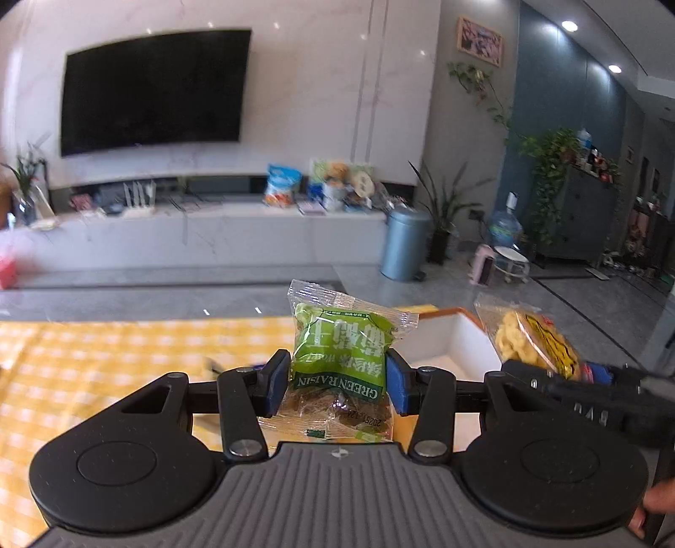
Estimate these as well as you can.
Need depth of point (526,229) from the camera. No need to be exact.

Close to 238 cm.

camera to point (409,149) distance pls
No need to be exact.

Maybe 193 cm.

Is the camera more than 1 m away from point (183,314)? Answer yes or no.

Yes

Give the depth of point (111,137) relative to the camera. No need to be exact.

It's roughly 133 cm from the lens.

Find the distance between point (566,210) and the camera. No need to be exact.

Looks like 215 cm.

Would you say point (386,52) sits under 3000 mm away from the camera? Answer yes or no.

Yes

